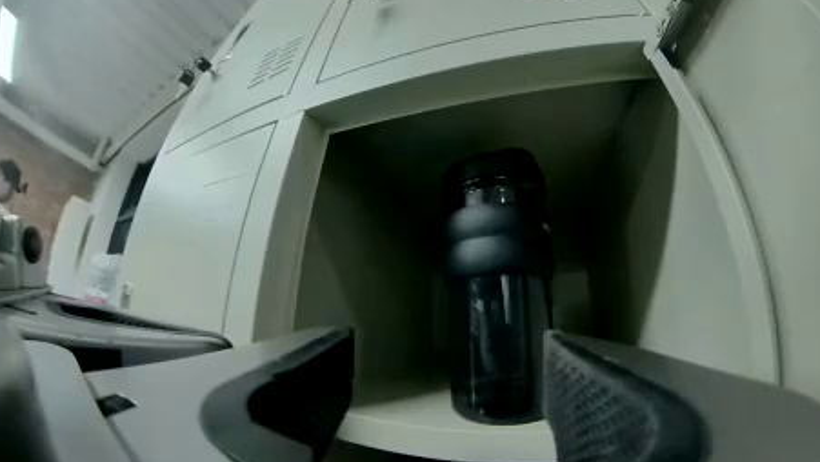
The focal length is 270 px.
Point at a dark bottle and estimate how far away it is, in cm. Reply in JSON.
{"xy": [495, 291], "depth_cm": 17.7}
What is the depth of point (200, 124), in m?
0.276
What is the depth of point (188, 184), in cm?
22.4
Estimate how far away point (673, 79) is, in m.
0.121
